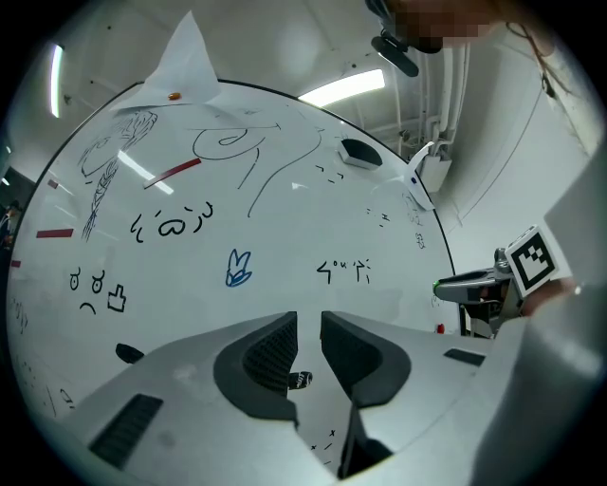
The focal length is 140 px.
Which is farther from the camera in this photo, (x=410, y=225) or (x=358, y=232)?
(x=410, y=225)

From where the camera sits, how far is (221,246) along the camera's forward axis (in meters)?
0.13

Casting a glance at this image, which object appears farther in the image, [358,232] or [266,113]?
[266,113]

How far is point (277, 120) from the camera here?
0.25 metres

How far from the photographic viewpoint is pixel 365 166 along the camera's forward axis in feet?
0.98

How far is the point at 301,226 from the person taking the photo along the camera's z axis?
17.8 centimetres

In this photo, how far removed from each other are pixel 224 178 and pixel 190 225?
0.07 m

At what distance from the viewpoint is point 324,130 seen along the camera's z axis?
305 mm

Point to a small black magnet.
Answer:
(300, 381)

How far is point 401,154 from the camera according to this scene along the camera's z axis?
183.1 centimetres

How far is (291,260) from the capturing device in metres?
0.16

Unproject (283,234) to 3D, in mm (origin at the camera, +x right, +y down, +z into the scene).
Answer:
(-26, -8, 164)

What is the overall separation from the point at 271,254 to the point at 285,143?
203 mm

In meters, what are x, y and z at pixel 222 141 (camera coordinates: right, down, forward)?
(-0.126, -0.153, 0.173)

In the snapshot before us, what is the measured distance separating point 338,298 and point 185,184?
0.23 meters

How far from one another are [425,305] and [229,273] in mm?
364

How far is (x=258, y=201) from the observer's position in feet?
0.54

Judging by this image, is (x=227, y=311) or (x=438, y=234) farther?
(x=438, y=234)
